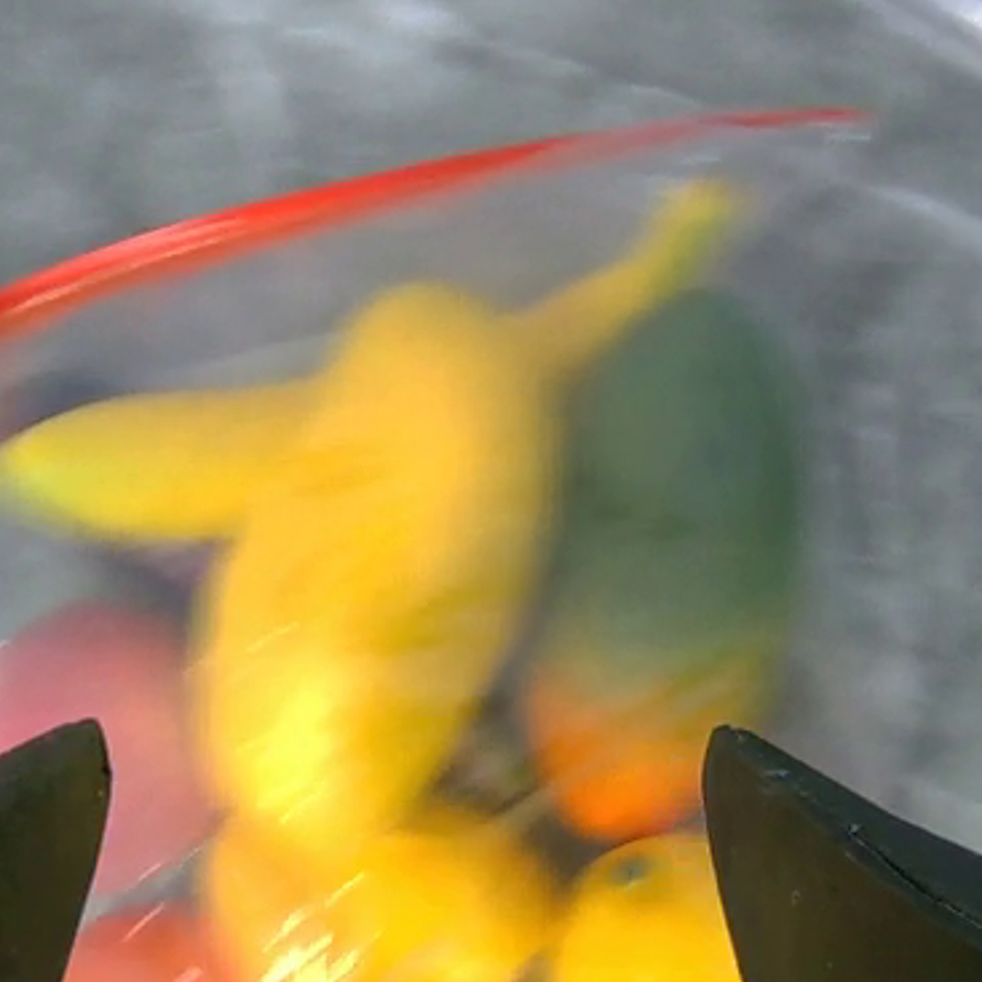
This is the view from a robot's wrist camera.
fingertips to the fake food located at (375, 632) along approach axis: 6.2 cm
